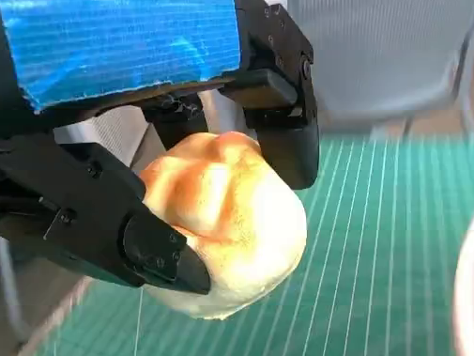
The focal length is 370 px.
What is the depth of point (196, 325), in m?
0.215
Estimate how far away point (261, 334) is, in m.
0.201
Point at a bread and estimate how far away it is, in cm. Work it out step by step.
Position in the image: (212, 187)
Endpoints: (219, 135), (228, 314)
Span in pixels = sqrt((228 - 219)**2 + (314 - 135)**2) = 179 px
Real span ~ 6.7 cm
Depth = focal length * real span / span in pixels = 370 * 6.7 / 179 = 13.8 cm
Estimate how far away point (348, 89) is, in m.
0.908
